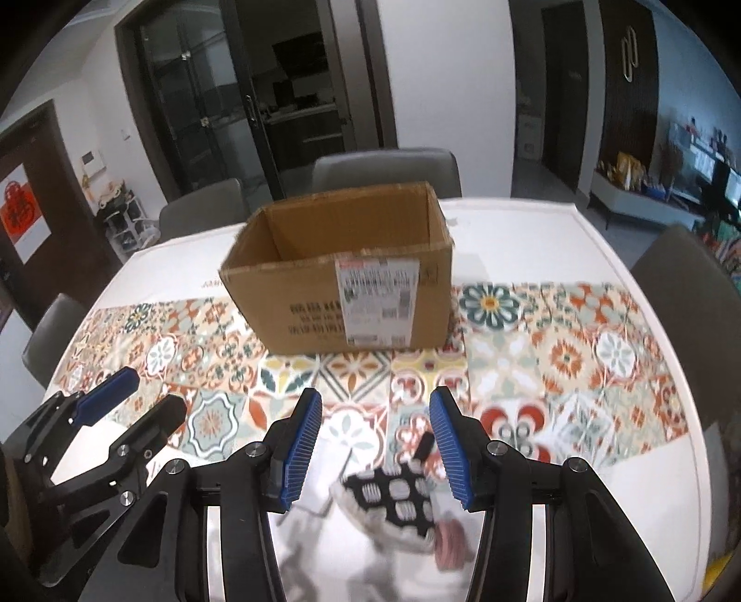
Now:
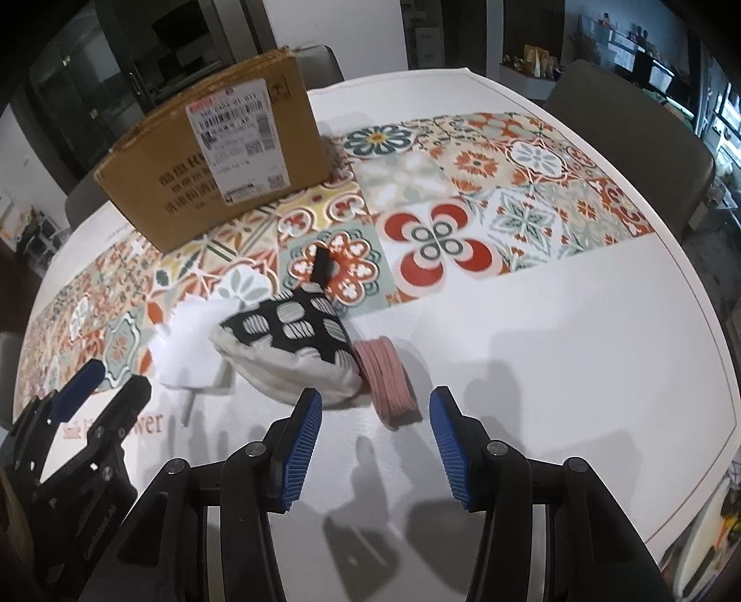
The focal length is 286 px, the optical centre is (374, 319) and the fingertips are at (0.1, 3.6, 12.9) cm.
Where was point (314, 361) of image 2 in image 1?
[413, 536]
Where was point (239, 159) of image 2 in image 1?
[372, 316]
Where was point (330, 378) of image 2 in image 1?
[419, 547]
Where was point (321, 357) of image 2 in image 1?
[417, 533]
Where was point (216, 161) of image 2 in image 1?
[351, 312]
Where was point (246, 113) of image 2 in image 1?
[392, 285]
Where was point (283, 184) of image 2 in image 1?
[403, 344]
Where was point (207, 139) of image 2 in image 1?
[349, 294]
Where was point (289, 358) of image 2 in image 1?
[397, 531]
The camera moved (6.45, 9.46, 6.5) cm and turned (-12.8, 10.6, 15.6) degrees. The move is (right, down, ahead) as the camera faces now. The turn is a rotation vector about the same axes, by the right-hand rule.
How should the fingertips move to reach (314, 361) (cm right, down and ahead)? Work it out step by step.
Match in image 1: (413, 536)
Lens distortion: too large to triangulate
Depth ≈ 14.8 cm
Right of the camera ≈ -3.2 cm
Down from the camera ≈ 2.3 cm
From the fingertips = (right, down, depth) - fingertips = (-3.2, 2.3, 14.8) - (0.1, 3.6, 12.9) = (-3.3, -1.3, 1.9) cm
Would closing now pinch that exact spot? no
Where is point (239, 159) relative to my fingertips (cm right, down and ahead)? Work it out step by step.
Match in image 1: (372, 316)
Lens distortion: too large to triangulate
Depth ≈ 22.0 cm
Right of the camera ≈ -13.0 cm
Down from the camera ≈ -15.3 cm
From the fingertips = (right, down, depth) - fingertips = (-13.0, -15.3, 22.0) - (0.1, 3.6, 12.9) = (-13.1, -18.9, 9.1) cm
Would closing now pinch that exact spot? no
